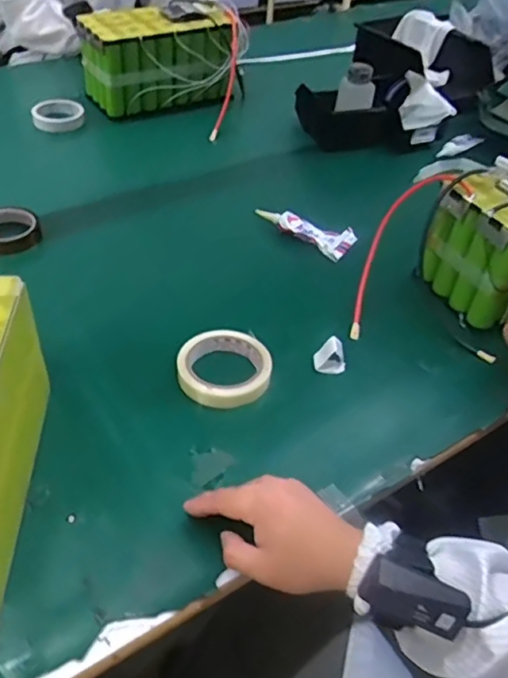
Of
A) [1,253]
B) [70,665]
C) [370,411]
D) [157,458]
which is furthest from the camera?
[1,253]

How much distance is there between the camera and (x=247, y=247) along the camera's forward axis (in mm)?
811

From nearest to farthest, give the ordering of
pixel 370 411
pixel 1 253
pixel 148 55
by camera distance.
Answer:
1. pixel 370 411
2. pixel 1 253
3. pixel 148 55

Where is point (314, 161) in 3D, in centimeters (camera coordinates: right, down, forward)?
(10.6, -31.4, 107.3)

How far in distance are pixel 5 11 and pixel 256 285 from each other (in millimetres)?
963

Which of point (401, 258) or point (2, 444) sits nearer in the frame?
point (2, 444)

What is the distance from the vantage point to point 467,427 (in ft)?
2.144

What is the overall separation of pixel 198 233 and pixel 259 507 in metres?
0.484

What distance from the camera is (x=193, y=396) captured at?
2.061 ft

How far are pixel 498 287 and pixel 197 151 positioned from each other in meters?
0.629

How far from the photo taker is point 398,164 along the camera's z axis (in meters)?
1.039

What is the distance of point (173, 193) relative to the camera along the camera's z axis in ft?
3.206

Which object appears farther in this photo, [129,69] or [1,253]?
[129,69]

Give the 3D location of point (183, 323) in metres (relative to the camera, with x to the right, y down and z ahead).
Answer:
(-0.087, -0.019, 0.727)

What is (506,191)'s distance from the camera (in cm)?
69.7

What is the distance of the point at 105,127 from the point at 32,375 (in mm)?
690

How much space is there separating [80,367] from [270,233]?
1.125 feet

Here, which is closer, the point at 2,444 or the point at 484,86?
the point at 2,444

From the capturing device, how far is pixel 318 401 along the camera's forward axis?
67.4cm

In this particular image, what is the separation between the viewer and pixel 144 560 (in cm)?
49.1

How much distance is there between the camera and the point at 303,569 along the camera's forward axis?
442mm

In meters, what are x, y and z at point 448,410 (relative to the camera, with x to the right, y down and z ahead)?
(0.214, 0.080, 0.664)

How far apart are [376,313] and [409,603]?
38.1cm
